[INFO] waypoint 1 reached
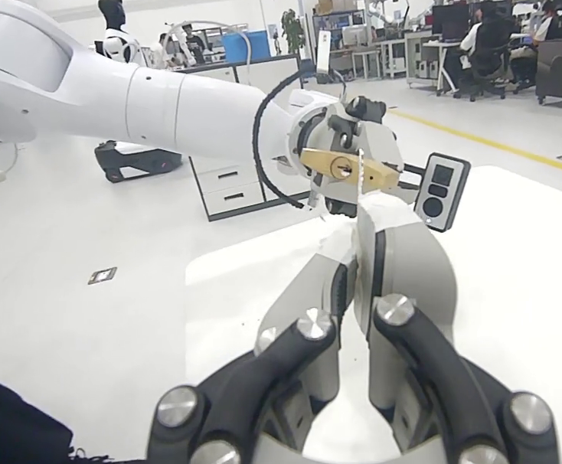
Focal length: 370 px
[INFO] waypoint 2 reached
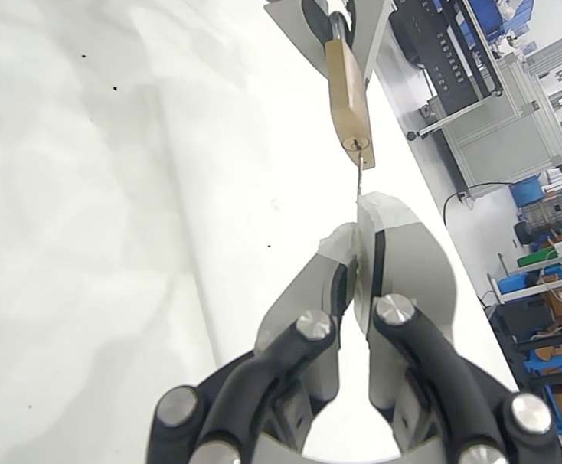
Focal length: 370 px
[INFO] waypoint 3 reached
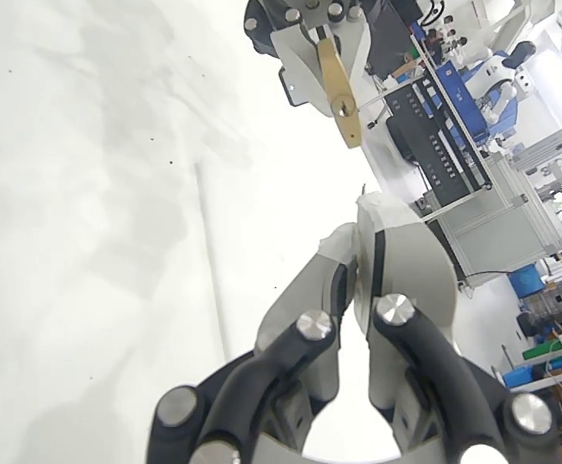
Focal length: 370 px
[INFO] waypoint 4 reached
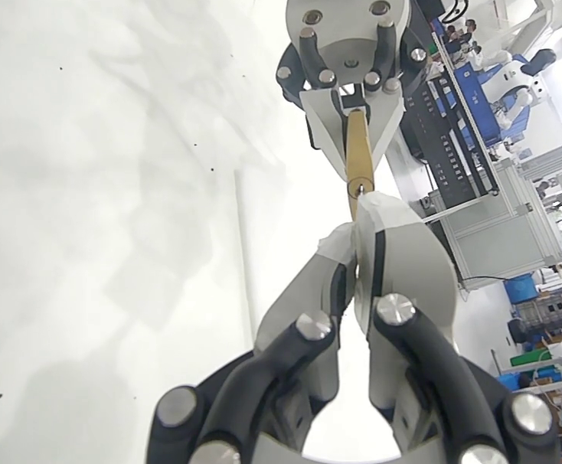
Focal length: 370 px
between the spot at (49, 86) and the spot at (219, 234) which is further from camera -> The spot at (219, 234).
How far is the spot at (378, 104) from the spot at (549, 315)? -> About 5.66 m.
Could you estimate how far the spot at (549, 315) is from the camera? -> About 4.41 m.
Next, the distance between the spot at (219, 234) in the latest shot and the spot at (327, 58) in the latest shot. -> About 0.15 m.
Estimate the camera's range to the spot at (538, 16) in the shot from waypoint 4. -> About 5.21 m.
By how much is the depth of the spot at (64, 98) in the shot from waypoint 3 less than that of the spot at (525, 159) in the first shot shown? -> 2.07 m.
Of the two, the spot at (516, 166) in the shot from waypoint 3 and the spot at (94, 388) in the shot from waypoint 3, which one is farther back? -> The spot at (516, 166) in the shot from waypoint 3.
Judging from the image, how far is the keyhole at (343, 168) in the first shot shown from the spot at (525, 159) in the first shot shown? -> About 2.72 m.
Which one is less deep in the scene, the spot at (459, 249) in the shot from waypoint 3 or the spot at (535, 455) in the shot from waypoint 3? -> The spot at (535, 455) in the shot from waypoint 3.
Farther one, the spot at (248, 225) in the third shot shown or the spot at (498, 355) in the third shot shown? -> The spot at (498, 355) in the third shot shown.
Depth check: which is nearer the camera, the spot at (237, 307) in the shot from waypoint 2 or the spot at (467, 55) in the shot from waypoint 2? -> The spot at (237, 307) in the shot from waypoint 2.
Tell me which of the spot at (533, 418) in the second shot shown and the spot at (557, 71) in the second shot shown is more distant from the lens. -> The spot at (557, 71) in the second shot shown.
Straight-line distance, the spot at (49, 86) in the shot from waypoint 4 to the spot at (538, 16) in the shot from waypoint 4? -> About 7.49 m.
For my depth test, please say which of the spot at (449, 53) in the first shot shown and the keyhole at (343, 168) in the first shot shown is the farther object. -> The spot at (449, 53) in the first shot shown.
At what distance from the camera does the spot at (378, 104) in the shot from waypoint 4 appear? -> About 0.19 m.
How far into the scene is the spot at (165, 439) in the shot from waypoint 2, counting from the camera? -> About 0.07 m.
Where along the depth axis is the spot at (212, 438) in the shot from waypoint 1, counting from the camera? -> About 0.07 m.
